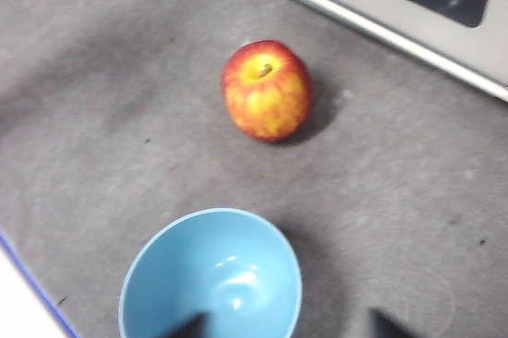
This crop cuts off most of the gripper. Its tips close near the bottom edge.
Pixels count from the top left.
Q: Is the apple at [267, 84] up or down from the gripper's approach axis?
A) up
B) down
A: A) up
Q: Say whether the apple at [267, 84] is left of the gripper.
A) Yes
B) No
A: A) Yes
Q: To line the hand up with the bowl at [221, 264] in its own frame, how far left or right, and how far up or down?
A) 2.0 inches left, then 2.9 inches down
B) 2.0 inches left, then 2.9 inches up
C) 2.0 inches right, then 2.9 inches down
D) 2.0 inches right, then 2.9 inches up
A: A) 2.0 inches left, then 2.9 inches down
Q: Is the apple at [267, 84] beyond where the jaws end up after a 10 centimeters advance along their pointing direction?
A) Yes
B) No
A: A) Yes
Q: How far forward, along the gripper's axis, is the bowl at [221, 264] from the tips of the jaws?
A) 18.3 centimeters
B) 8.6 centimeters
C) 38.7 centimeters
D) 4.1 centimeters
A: A) 18.3 centimeters
